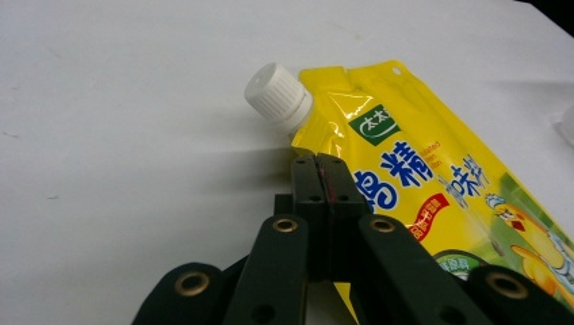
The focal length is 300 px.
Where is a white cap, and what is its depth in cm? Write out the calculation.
Pixel: (278, 96)
Opposite edges: (263, 115), (296, 80)
Span in pixels = √((296 - 263)² + (115 - 80)²) = 48 px
Actual span ≈ 1.6 cm
Depth = focal length × actual span / span in pixels = 300 × 1.6 / 48 = 10.0 cm
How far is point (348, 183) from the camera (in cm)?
8.8
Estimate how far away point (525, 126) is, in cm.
23.8
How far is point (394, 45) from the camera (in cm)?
25.1
